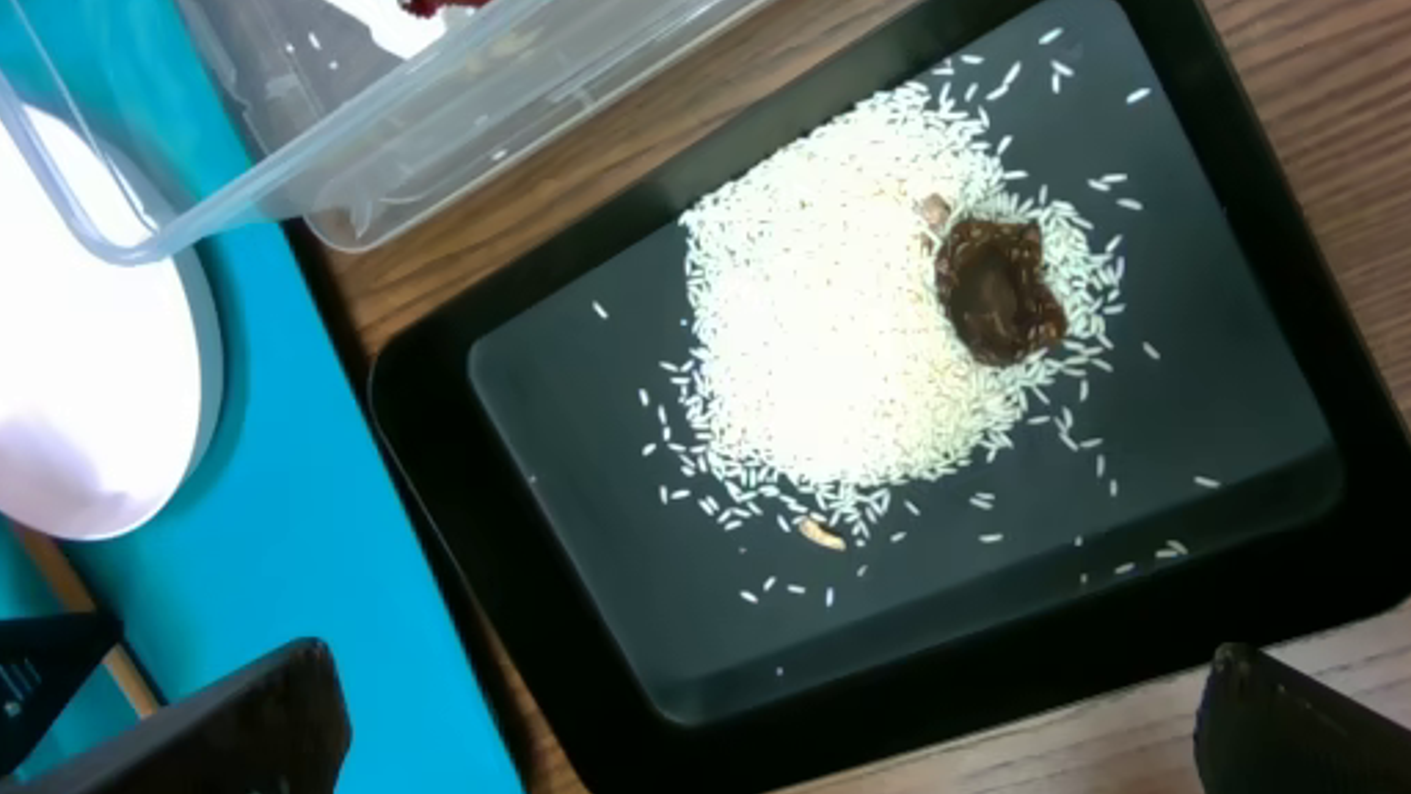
How broad is the black tray? No need to be exact. 28 centimetres
please estimate depth for the black tray
No need to be exact. 33 centimetres
